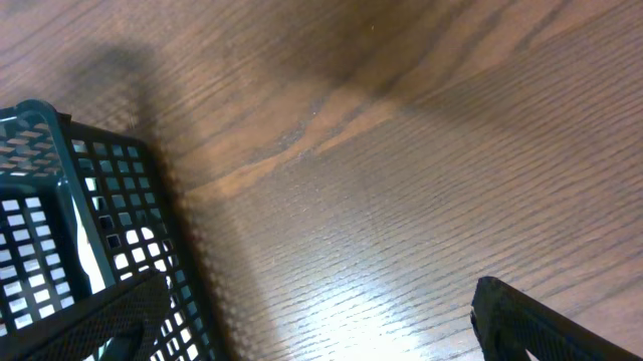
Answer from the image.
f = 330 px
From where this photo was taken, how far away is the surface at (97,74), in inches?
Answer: ~10.7 inches.
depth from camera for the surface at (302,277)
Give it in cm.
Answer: ~23.7 centimetres.
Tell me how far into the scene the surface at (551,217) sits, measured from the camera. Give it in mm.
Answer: ~199 millimetres.
